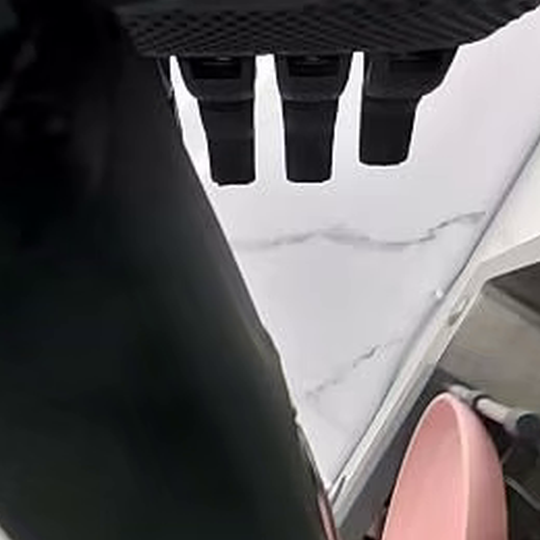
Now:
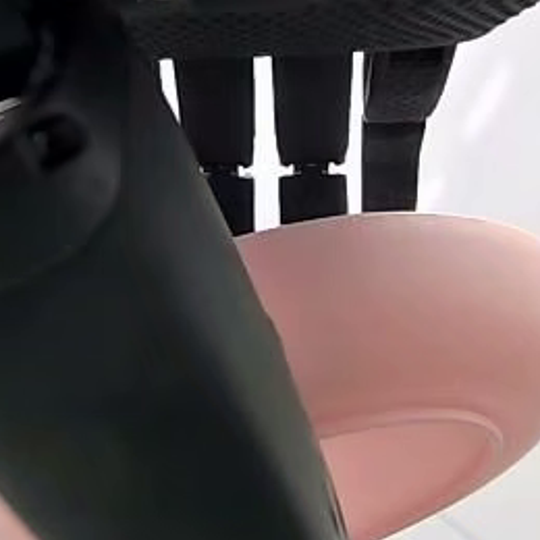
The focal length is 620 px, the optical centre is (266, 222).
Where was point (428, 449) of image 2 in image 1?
hidden
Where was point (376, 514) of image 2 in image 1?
hidden
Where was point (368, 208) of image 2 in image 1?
hidden
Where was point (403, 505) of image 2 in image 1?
hidden
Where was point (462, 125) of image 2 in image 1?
hidden
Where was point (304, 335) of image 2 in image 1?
hidden
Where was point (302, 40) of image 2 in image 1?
on the gripper
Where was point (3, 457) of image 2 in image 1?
on the gripper
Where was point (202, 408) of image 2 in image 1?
on the gripper
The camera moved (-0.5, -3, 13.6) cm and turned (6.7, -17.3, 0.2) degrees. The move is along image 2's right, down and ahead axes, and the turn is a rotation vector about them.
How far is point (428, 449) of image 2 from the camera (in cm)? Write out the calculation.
In image 1: hidden, so can't triangulate
Depth by eye ≈ 13.7 cm
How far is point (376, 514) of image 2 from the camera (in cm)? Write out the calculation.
In image 1: hidden, so can't triangulate
Depth by eye ≈ 15.9 cm
